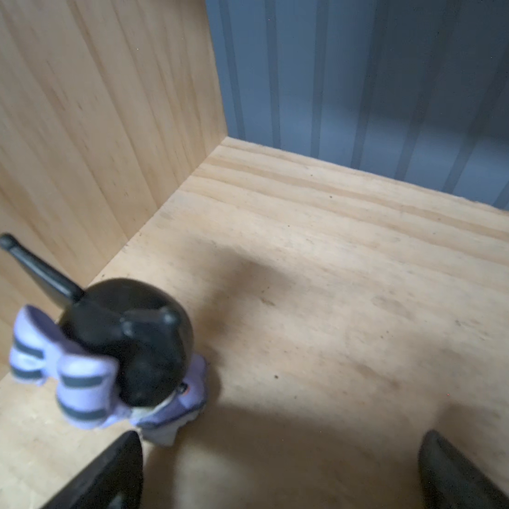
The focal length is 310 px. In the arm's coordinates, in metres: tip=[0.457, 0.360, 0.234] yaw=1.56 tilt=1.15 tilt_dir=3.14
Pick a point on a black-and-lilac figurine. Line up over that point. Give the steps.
Black-and-lilac figurine: pixel (124, 364)
Where the gripper would land: (279, 451)
Error right in the picture ~ -0.034 m
Error up in the picture ~ 0.010 m
Picture right, in the arm's axes = (cos(yaw), sin(yaw)) = (cos(1.56), sin(1.56)) = (0.011, 1.000)
Picture up, in the arm's axes = (-sin(yaw), cos(yaw)) = (-1.000, 0.011)
Move = error right * picture right + error up * picture up = -0.034 * (0.011, 1.000) + 0.010 * (-1.000, 0.011) = (-0.010, -0.034) m
Goal = tip + move = (0.457, 0.360) + (-0.010, -0.034) = (0.447, 0.326) m
Length of the move = sqrt((-0.010)**2 + (-0.034)**2) = 0.035 m
Lined up already (within 0.02 m)? 0.035 >= 0.02, so no
